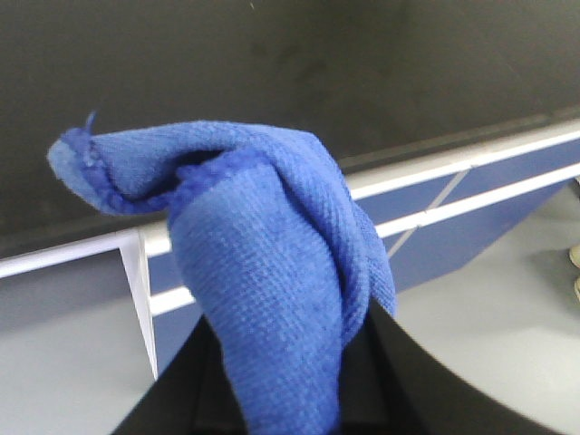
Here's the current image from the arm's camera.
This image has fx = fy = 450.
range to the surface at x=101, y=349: 1.02 meters
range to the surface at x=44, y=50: 0.39 meters
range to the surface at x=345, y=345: 0.09 meters
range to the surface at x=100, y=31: 0.41 meters
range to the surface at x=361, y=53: 0.49 meters
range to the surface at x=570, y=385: 1.23 meters
